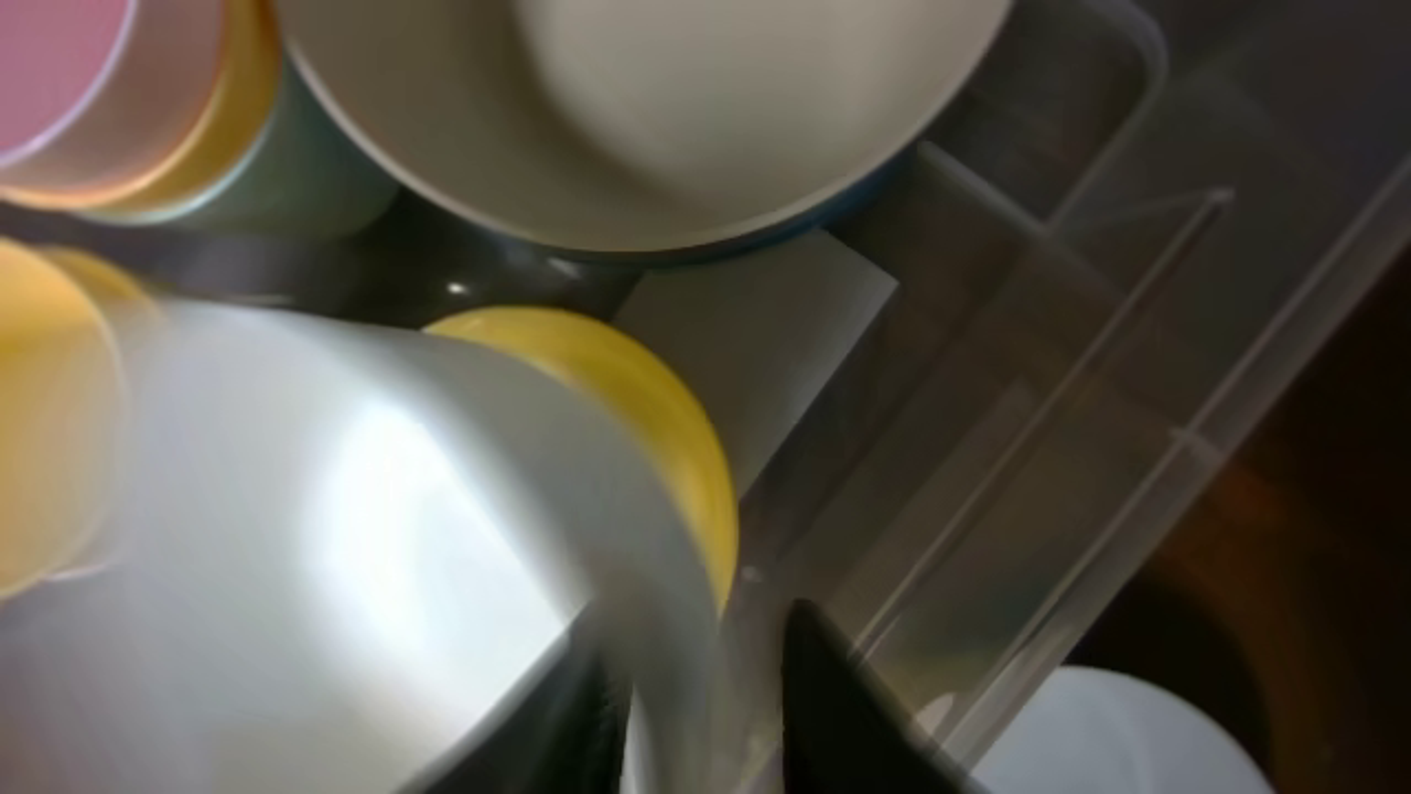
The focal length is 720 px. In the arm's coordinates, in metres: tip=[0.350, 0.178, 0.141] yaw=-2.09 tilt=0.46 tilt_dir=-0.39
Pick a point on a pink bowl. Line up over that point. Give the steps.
Pink bowl: at (111, 62)
Spot straight below the gripper: (727, 515)
Error right in the image ≈ -0.107 m
Error up in the image ≈ 0.094 m
Image right, in the arm's axes = (cos(yaw), sin(yaw)) = (cos(-2.09), sin(-2.09)) = (-0.496, -0.868)
Image up, in the arm's axes = (-sin(yaw), cos(yaw)) = (0.868, -0.496)
Move = error right × image right + error up × image up = -0.107 × (-0.496, -0.868) + 0.094 × (0.868, -0.496) = (0.135, 0.046) m
New position = tip + move = (0.350, 0.178) + (0.135, 0.046) = (0.485, 0.224) m
Distance to move = √(0.135² + 0.046²) = 0.143 m
Lined up already (within 0.02 m)? 0.143 ≥ 0.02, so no
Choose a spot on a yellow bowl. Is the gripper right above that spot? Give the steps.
Yellow bowl: at (223, 133)
Spot straight below the gripper: (727, 515)
Error right in the image ≈ -0.105 m
Error up in the image ≈ 0.091 m
Image right, in the arm's axes = (cos(yaw), sin(yaw)) = (cos(-2.09), sin(-2.09)) = (-0.496, -0.868)
Image up, in the arm's axes = (-sin(yaw), cos(yaw)) = (0.868, -0.496)
Move = error right × image right + error up × image up = -0.105 × (-0.496, -0.868) + 0.091 × (0.868, -0.496) = (0.131, 0.046) m
New position = tip + move = (0.350, 0.178) + (0.131, 0.046) = (0.481, 0.224) m
Distance to move = √(0.131² + 0.046²) = 0.139 m
Lined up (within 0.02 m)? 0.139 ≥ 0.02, so no
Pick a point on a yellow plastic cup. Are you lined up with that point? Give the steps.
Yellow plastic cup: at (60, 371)
Spot straight below the gripper: (727, 515)
Error right in the image ≈ -0.139 m
Error up in the image ≈ 0.040 m
Image right, in the arm's axes = (cos(yaw), sin(yaw)) = (cos(-2.09), sin(-2.09)) = (-0.496, -0.868)
Image up, in the arm's axes = (-sin(yaw), cos(yaw)) = (0.868, -0.496)
Move = error right × image right + error up × image up = -0.139 × (-0.496, -0.868) + 0.040 × (0.868, -0.496) = (0.104, 0.101) m
New position = tip + move = (0.350, 0.178) + (0.104, 0.101) = (0.454, 0.279) m
Distance to move = √(0.104² + 0.101²) = 0.145 m
Lined up (within 0.02 m)? 0.145 ≥ 0.02, so no
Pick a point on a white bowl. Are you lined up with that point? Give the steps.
White bowl: at (625, 129)
Spot straight below the gripper: (727, 515)
Error right in the image ≈ -0.033 m
Error up in the image ≈ 0.123 m
Image right, in the arm's axes = (cos(yaw), sin(yaw)) = (cos(-2.09), sin(-2.09)) = (-0.496, -0.868)
Image up, in the arm's axes = (-sin(yaw), cos(yaw)) = (0.868, -0.496)
Move = error right × image right + error up × image up = -0.033 × (-0.496, -0.868) + 0.123 × (0.868, -0.496) = (0.123, -0.032) m
New position = tip + move = (0.350, 0.178) + (0.123, -0.032) = (0.473, 0.146) m
Distance to move = √(0.123² + (-0.032)²) = 0.127 m
Lined up (within 0.02 m)? 0.127 ≥ 0.02, so no
